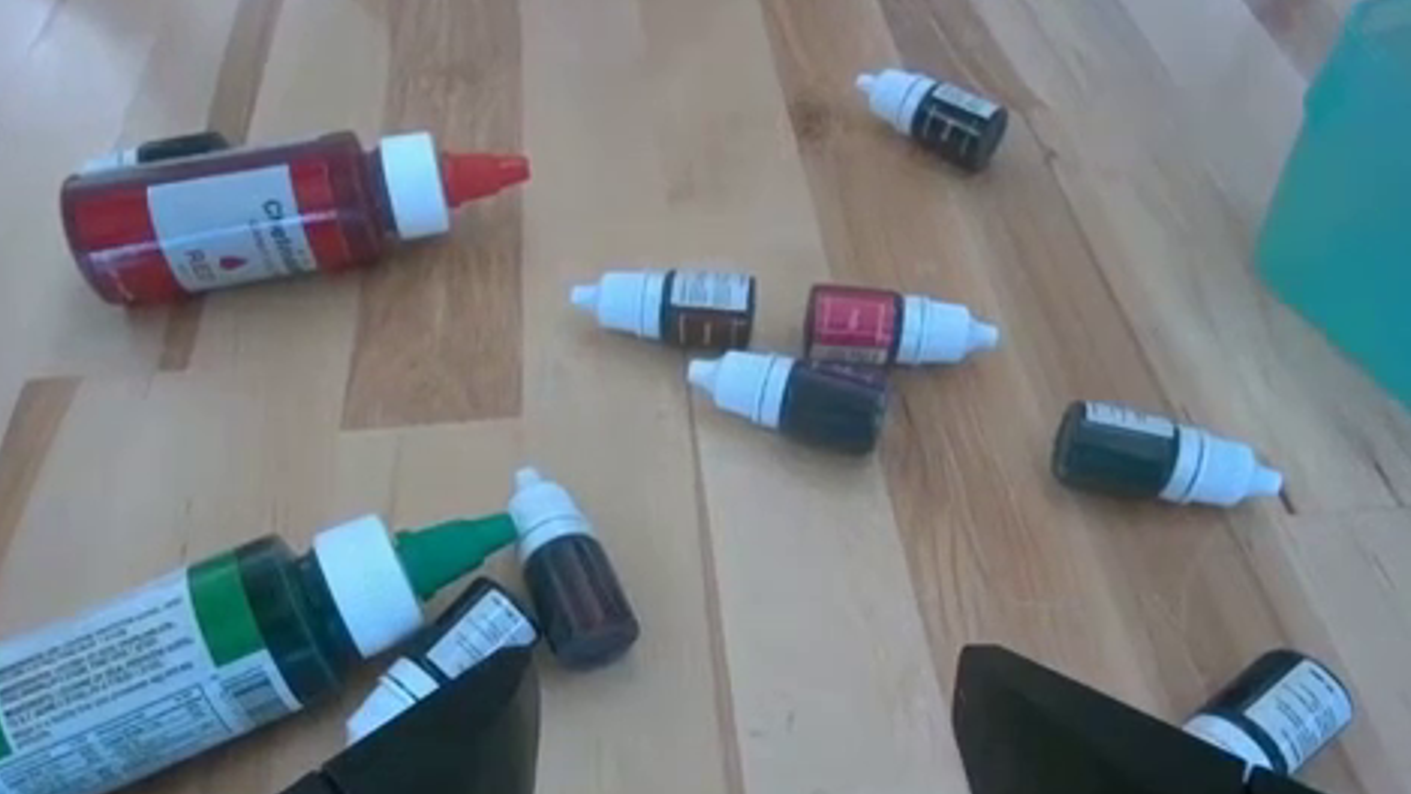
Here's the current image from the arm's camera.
1. What size is the red bottle seen at (188,224) along its longest edge? Answer in a sentence.
It's about 11.5 cm long.
2. depth from camera for the green-labelled bottle seen at (28,729)
Tell me briefly.
Estimated at 17.2 cm.
3. Would you mind estimating how wide the red bottle seen at (188,224) is? Answer in a sentence.
I'd estimate 3.3 cm.
